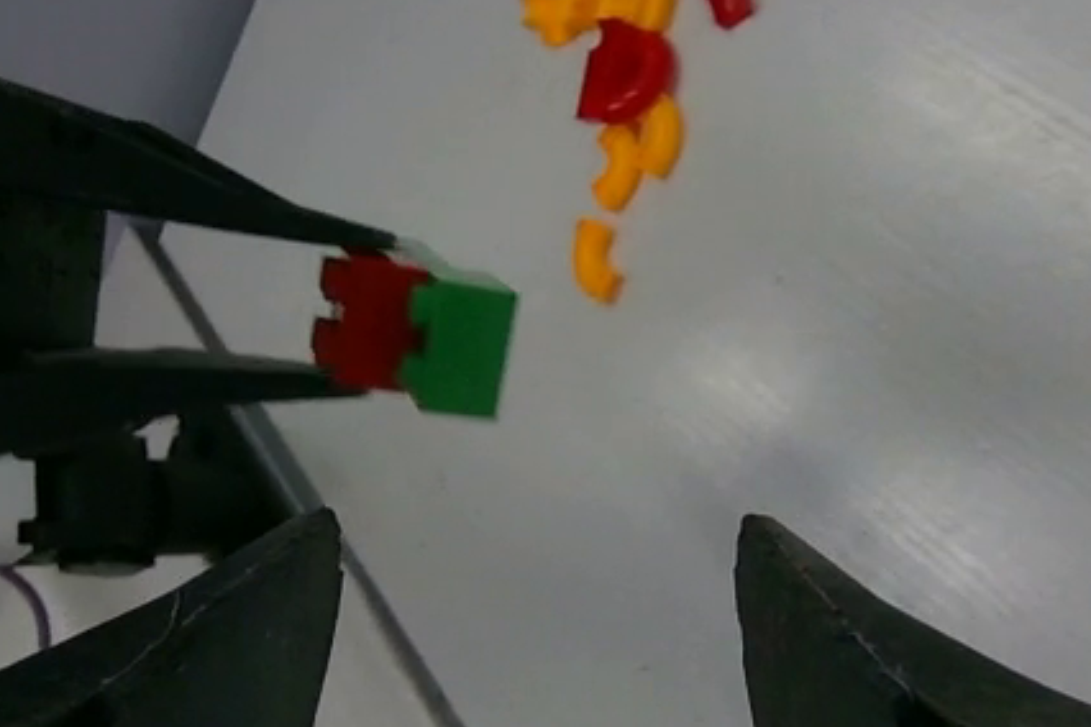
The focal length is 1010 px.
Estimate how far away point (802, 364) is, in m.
0.40
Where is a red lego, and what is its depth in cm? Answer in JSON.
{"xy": [359, 344], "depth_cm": 24.3}
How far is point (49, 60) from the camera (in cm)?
72.5
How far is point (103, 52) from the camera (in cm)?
73.4
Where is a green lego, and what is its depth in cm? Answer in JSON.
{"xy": [462, 313], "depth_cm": 23.4}
